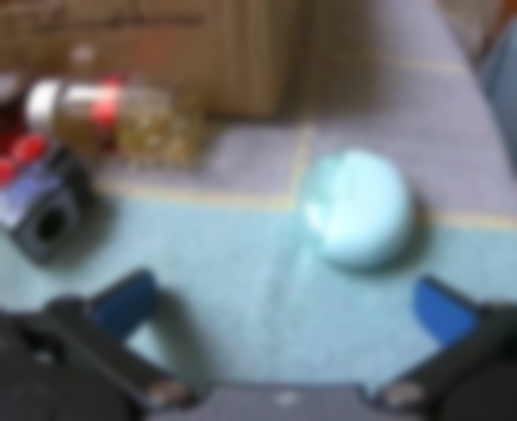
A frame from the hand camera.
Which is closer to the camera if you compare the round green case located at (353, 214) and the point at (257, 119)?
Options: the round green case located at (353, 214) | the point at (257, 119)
the round green case located at (353, 214)
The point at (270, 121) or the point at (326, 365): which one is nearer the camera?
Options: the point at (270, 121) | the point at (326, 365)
the point at (326, 365)
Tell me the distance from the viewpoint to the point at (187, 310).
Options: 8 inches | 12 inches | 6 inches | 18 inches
6 inches
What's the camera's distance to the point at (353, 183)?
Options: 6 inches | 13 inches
6 inches
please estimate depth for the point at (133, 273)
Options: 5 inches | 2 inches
5 inches
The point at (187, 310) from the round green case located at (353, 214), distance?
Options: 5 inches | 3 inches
3 inches
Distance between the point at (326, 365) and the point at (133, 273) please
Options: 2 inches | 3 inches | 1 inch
3 inches
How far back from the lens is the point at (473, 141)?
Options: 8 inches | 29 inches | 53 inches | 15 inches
8 inches
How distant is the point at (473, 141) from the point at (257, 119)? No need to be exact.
5 inches
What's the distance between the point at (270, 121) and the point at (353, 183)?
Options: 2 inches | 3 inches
3 inches
